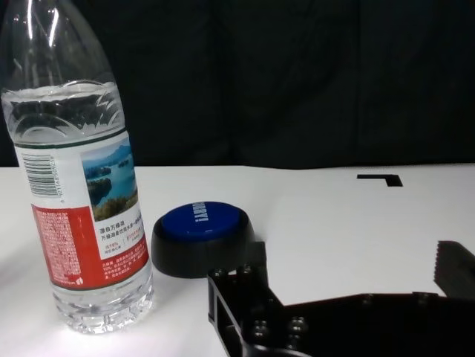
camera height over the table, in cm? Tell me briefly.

The lens's height over the table is 17.8 cm.

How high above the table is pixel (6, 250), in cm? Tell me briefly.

Pixel (6, 250) is 0.0 cm above the table.

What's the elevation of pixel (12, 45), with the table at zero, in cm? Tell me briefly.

Pixel (12, 45) is 17.8 cm above the table.

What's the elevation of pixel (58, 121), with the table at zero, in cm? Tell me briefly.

Pixel (58, 121) is 13.9 cm above the table.

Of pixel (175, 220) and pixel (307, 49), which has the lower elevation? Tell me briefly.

Of pixel (175, 220) and pixel (307, 49), pixel (175, 220) is lower.

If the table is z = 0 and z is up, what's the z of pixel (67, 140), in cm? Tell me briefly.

Measured up from the table, pixel (67, 140) is at 12.9 cm.

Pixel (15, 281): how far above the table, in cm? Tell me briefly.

Relative to the table, the height of pixel (15, 281) is 0.0 cm.

